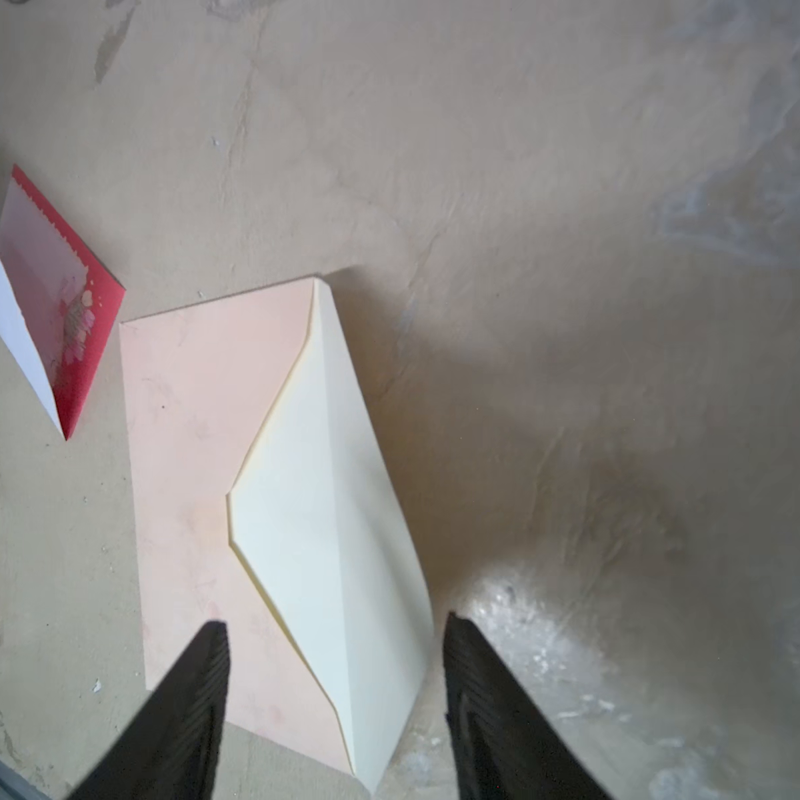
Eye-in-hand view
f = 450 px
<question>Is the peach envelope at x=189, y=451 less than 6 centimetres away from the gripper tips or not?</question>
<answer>No.</answer>
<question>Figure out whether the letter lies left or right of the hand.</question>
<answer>Left.</answer>
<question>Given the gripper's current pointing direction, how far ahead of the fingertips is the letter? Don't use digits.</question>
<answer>Nineteen centimetres.</answer>
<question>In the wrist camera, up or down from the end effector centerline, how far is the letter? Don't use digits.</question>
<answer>Three centimetres up.</answer>
